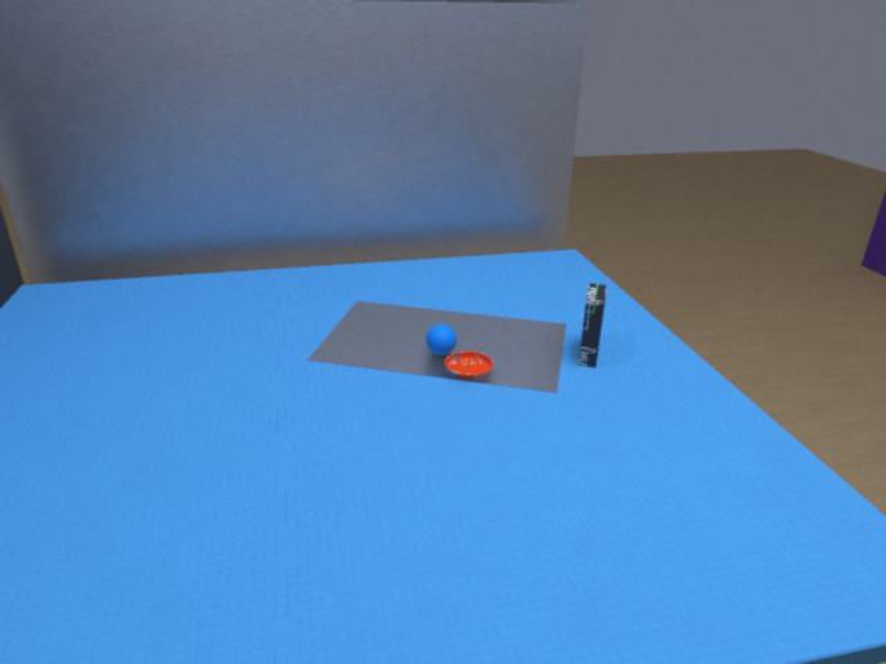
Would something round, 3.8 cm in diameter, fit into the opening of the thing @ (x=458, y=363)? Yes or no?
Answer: yes
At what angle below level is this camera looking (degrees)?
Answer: 27
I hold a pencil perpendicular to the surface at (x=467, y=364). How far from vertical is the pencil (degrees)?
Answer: 2
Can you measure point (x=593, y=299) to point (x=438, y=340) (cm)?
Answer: 24.1
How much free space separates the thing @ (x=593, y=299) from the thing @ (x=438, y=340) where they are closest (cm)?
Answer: 19.0
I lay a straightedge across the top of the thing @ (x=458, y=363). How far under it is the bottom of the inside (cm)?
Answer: 1.0
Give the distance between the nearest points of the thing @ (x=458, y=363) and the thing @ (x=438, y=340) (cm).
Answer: 0.9
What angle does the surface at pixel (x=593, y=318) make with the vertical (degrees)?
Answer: 0
